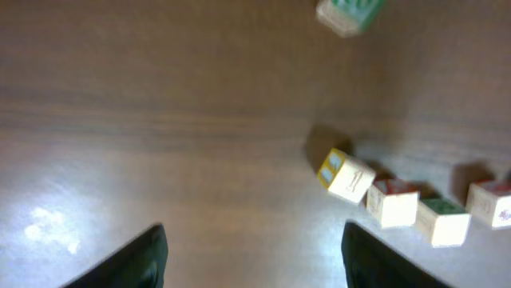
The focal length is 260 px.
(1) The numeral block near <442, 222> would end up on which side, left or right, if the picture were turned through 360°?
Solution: right
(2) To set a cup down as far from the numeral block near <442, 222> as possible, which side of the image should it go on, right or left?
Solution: left
